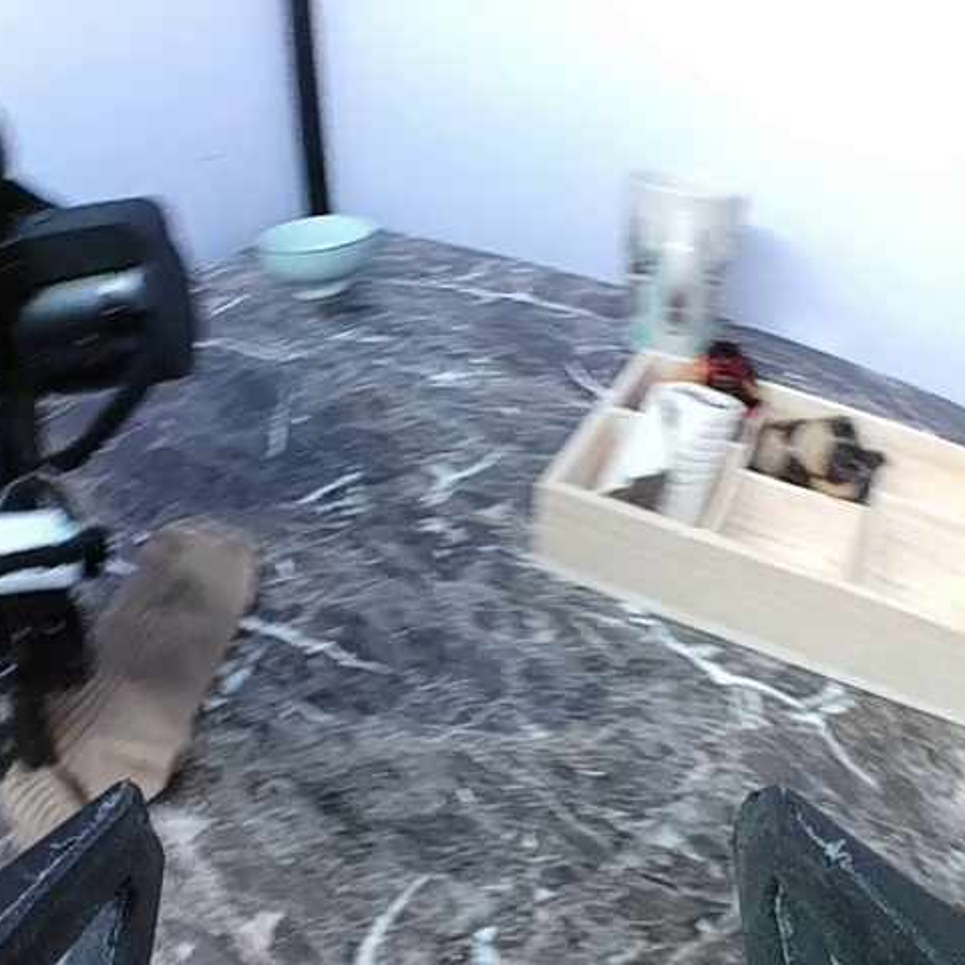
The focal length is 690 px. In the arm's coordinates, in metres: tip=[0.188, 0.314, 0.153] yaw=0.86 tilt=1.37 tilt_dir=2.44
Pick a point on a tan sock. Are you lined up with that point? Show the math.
Tan sock: at (167, 628)
Where the gripper would land, going straight down: below the picture
Gap right in the picture ≈ -0.143 m
Gap up in the picture ≈ 0.163 m
Picture right, in the arm's axes = (cos(yaw), sin(yaw)) = (cos(0.86), sin(0.86)) = (0.652, 0.758)
Picture up, in the arm's axes = (-sin(yaw), cos(yaw)) = (-0.758, 0.652)
Move = gap right · picture right + gap up · picture up = -0.143 · (0.652, 0.758) + 0.163 · (-0.758, 0.652) = (-0.217, -0.002) m
New position = tip + move = (0.188, 0.314) + (-0.217, -0.002) = (-0.029, 0.312) m
Length of the move = √((-0.217)² + (-0.002)²) = 0.217 m
Lined up (within 0.02 m)? 0.217 ≥ 0.02, so no
